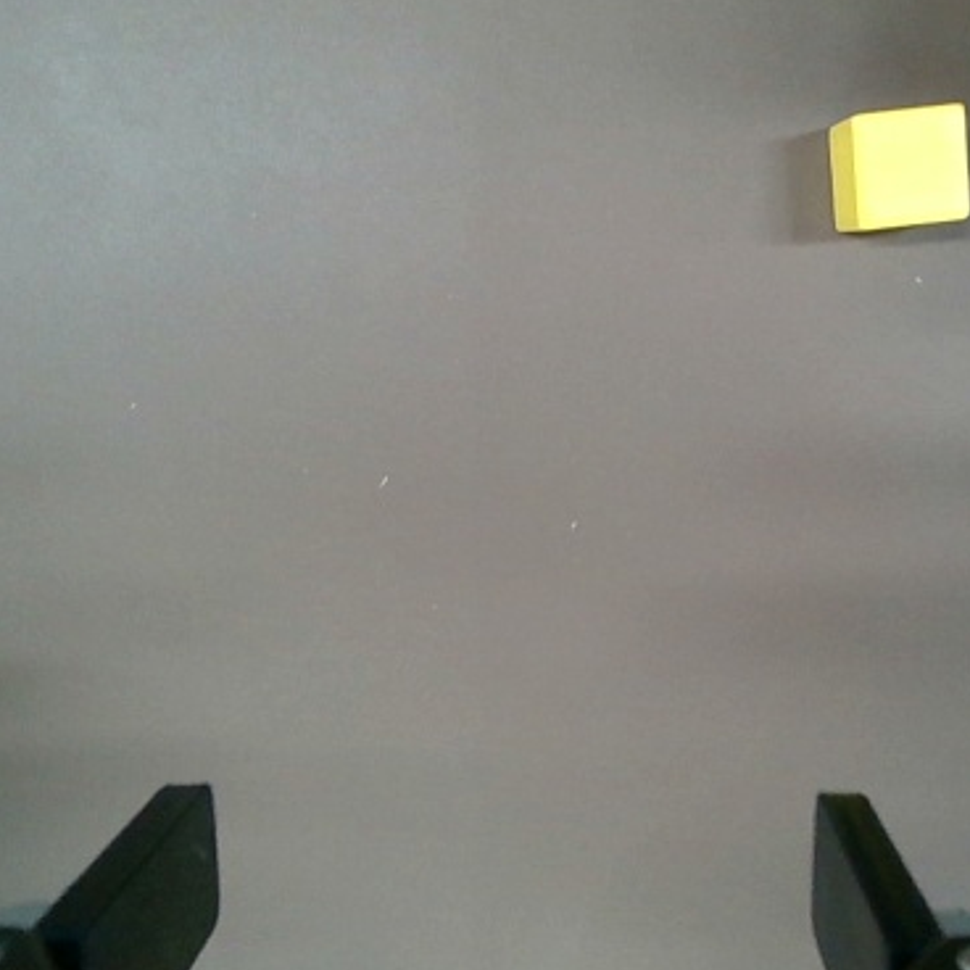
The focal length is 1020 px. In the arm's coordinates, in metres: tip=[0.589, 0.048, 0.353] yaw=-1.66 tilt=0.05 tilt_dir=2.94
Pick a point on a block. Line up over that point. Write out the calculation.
Block: at (900, 172)
Going straight down, the gripper lands at: (567, 450)
Offset right in the picture: about 0.149 m
Offset up in the picture: about 0.130 m
Picture right, in the arm's axes = (cos(yaw), sin(yaw)) = (cos(-1.66), sin(-1.66)) = (-0.089, -0.996)
Picture up, in the arm's axes = (-sin(yaw), cos(yaw)) = (0.996, -0.089)
Move = offset right * picture right + offset up * picture up = 0.149 * (-0.089, -0.996) + 0.130 * (0.996, -0.089) = (0.116, -0.160) m
Goal = tip + move = (0.589, 0.048) + (0.116, -0.160) = (0.705, -0.112) m
Length of the move = sqrt(0.116^2 + (-0.160)^2) = 0.198 m
Lined up before the move (within 0.02 m)? 0.198 >= 0.02, so no
